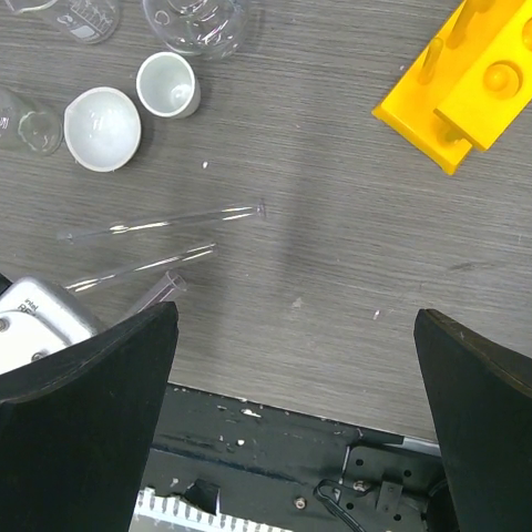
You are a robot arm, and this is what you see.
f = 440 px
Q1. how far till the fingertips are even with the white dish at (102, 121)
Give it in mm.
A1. About 227 millimeters.

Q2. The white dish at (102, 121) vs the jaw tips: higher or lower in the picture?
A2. Higher.

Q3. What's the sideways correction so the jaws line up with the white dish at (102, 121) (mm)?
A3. Left by 158 millimeters.

